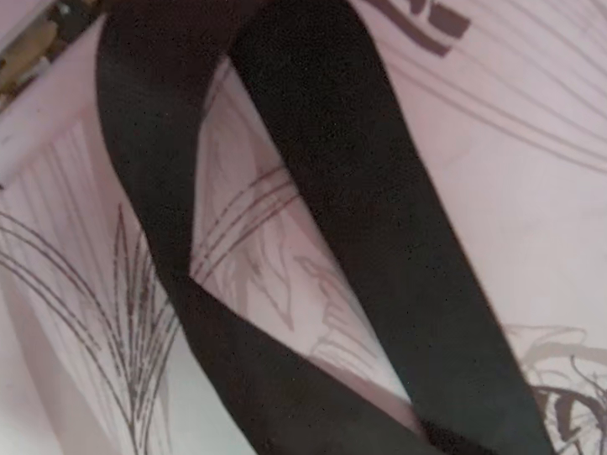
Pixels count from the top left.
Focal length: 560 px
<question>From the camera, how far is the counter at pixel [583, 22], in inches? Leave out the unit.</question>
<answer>5.3</answer>
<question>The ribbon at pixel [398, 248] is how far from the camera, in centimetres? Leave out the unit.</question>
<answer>12.3</answer>
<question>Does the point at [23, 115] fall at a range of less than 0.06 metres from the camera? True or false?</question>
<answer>False.</answer>
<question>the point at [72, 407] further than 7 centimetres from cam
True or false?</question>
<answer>True.</answer>
